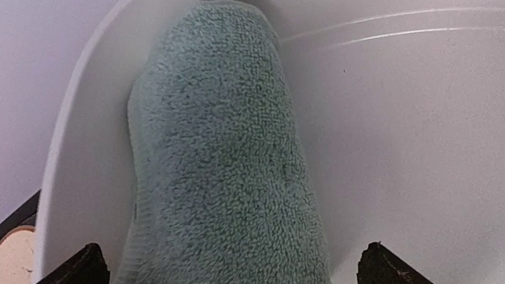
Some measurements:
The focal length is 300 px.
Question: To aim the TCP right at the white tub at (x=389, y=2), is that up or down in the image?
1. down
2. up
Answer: 2

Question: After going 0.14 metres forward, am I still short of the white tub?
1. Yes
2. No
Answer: 2

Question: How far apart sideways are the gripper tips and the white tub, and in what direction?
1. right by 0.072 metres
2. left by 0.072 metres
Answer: 1

